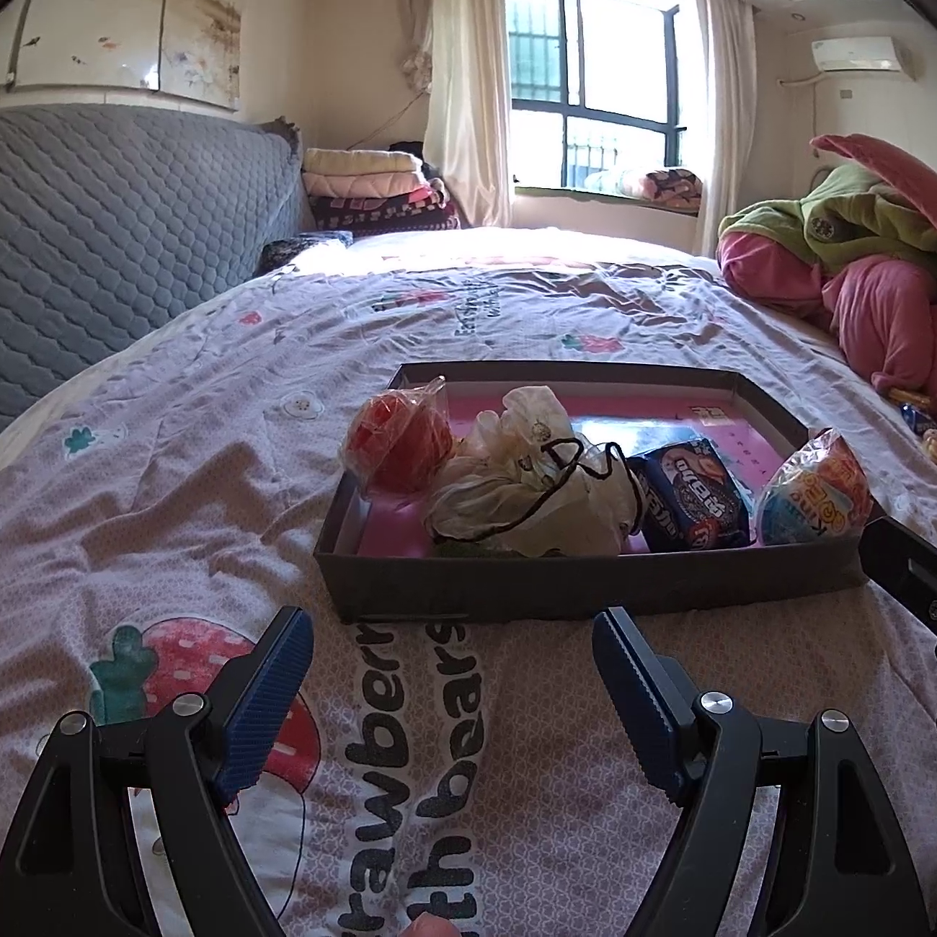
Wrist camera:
**If the cream drawstring pouch were moved to the other side of the blue cookie packet seen at <692, 498>, which way would it travel in the picture, left or right?
A) right B) left**
A

**To list the blue cookie packet seen at <692, 498> after the cream drawstring pouch when naming things across the image from one edge to the other, which edge, right or left, do you begin at?
A) left B) right**
A

